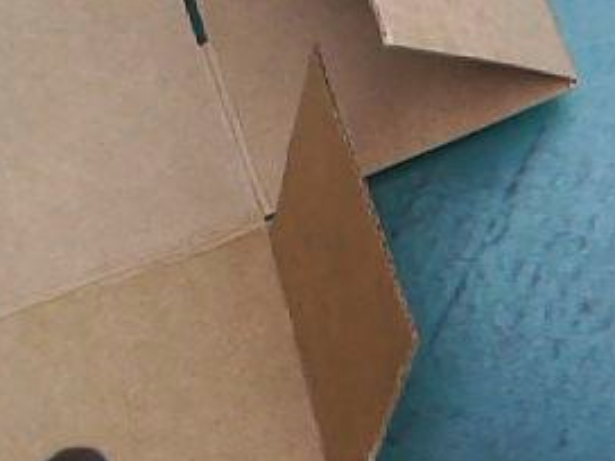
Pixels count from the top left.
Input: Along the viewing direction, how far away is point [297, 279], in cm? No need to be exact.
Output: 32 centimeters
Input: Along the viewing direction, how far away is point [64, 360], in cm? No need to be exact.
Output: 34 centimeters
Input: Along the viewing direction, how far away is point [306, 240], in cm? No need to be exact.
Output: 30 centimeters
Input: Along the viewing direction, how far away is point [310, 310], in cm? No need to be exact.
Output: 31 centimeters
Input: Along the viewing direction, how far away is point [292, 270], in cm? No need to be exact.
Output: 32 centimeters
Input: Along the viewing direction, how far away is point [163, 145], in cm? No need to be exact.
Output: 35 centimeters
